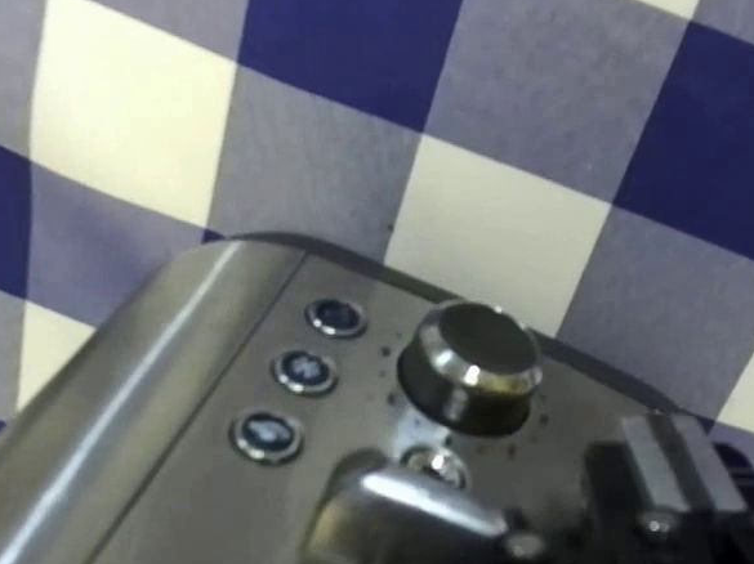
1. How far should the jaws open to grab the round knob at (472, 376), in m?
0.023 m
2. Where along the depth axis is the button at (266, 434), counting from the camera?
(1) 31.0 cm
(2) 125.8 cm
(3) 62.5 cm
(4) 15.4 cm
4
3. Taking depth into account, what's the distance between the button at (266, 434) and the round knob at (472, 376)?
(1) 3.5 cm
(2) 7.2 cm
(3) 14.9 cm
1
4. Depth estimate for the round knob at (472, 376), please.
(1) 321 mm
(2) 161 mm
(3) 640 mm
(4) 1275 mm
2
